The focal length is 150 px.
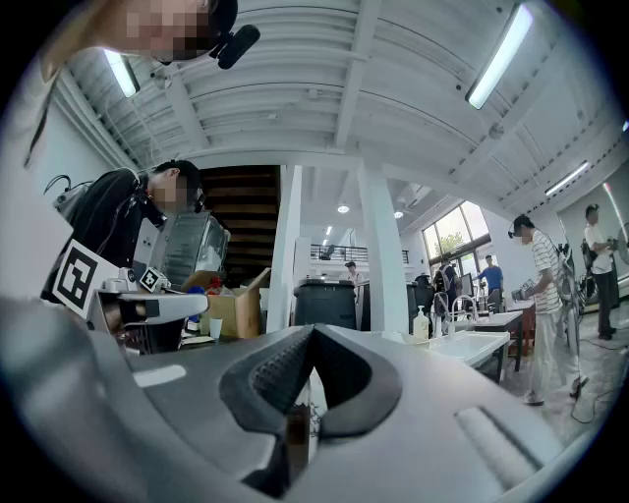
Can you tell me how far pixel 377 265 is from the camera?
1133 mm

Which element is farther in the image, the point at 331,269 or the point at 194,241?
the point at 331,269

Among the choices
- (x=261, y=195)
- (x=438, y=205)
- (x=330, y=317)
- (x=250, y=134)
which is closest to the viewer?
(x=330, y=317)

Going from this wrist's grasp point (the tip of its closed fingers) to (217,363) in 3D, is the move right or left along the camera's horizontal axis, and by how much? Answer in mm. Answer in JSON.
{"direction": "left", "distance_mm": 37}

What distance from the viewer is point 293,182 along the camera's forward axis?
5.203 ft

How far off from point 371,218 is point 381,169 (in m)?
0.664

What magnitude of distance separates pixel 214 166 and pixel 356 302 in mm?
2477

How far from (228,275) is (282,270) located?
229.4 centimetres

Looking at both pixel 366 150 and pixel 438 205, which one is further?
pixel 438 205

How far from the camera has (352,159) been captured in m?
1.553

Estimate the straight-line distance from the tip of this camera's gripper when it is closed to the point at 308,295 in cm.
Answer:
122.4

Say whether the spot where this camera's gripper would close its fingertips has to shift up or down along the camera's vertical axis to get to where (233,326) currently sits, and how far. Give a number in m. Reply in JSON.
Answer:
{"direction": "down", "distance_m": 0.462}

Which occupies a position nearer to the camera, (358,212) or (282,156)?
(282,156)

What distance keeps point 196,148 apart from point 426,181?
10.203 ft

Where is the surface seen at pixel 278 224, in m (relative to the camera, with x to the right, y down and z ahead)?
(-0.335, -0.250, 1.377)

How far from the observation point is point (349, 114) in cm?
109.6

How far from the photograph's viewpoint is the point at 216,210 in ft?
6.964

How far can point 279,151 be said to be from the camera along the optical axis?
1.481 meters

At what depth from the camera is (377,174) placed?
4.592ft

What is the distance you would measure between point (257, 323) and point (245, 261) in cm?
183.1

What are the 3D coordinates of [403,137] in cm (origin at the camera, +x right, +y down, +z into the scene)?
(108.6, -138.3, 138.0)

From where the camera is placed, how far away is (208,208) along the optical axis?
6.946ft

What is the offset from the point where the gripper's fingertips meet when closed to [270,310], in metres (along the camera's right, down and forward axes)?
(-0.343, 0.436, 1.027)

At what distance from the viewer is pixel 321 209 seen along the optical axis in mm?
6622

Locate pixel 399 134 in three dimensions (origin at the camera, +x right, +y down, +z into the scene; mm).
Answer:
(1020, -1394, 1356)

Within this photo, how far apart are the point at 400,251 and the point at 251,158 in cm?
188.7

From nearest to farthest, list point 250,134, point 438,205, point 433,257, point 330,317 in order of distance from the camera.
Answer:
point 330,317 → point 250,134 → point 438,205 → point 433,257
